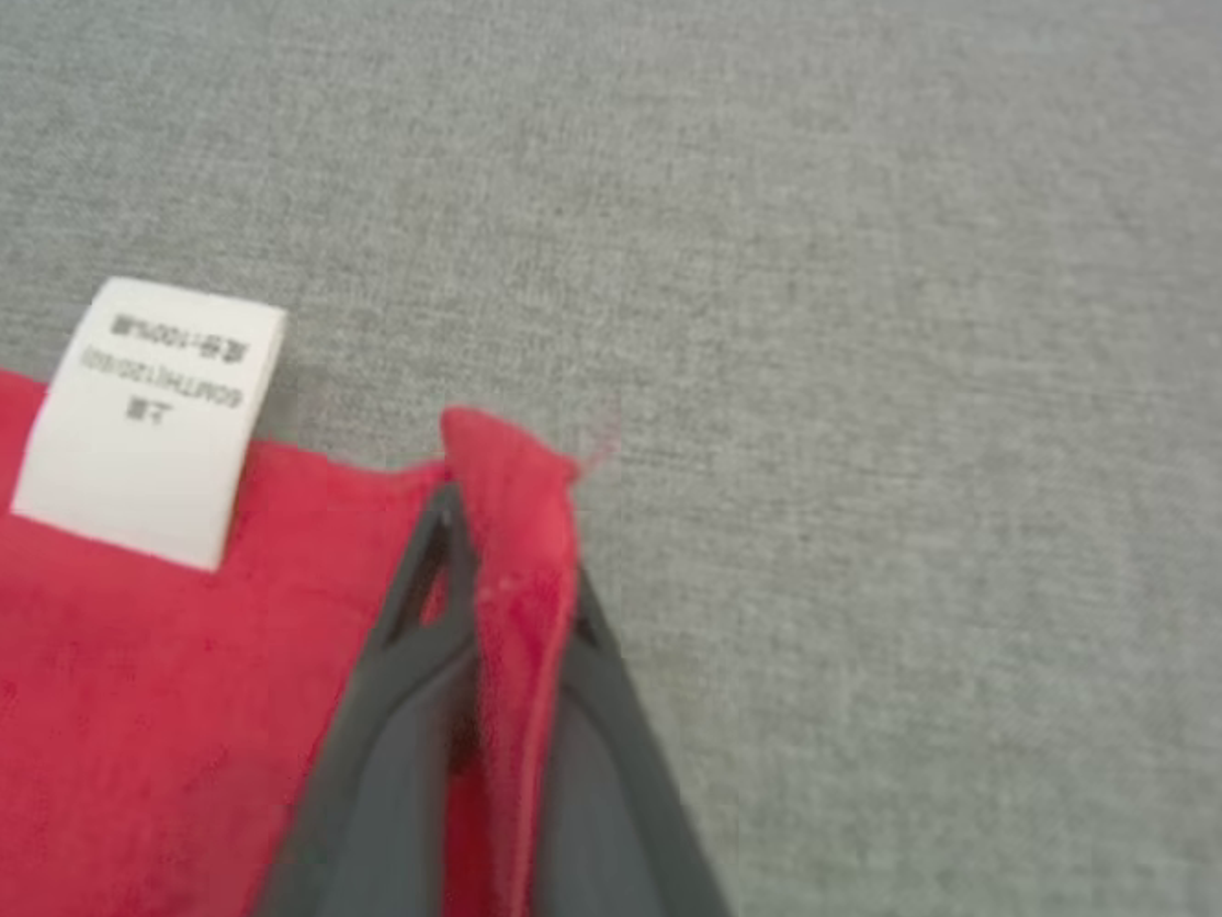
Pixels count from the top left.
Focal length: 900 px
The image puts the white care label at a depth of 0.099 m.
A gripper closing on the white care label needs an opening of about 0.024 m.
